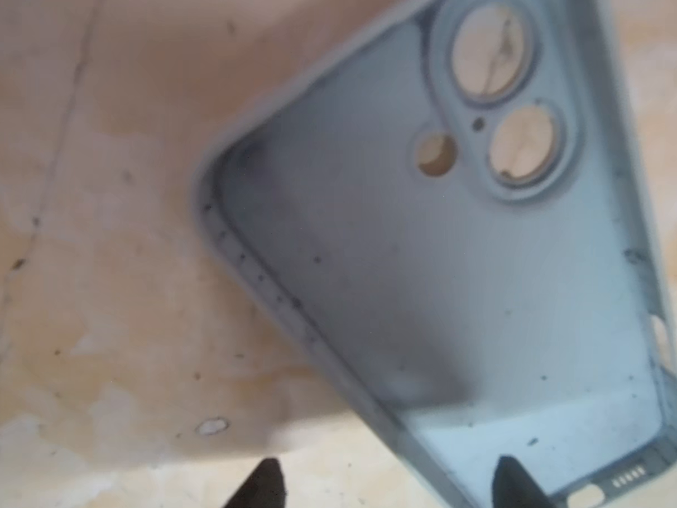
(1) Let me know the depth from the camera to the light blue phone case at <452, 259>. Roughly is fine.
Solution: 3 inches
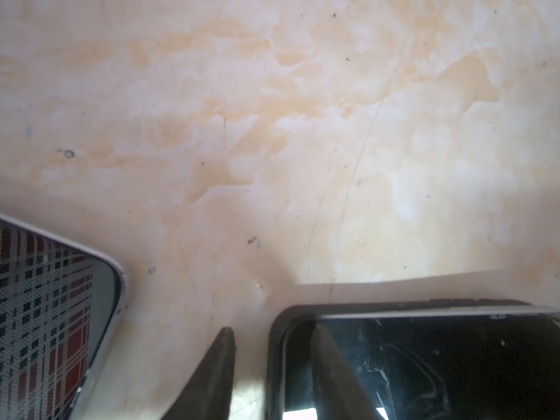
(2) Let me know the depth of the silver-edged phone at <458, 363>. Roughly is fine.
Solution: 4 inches
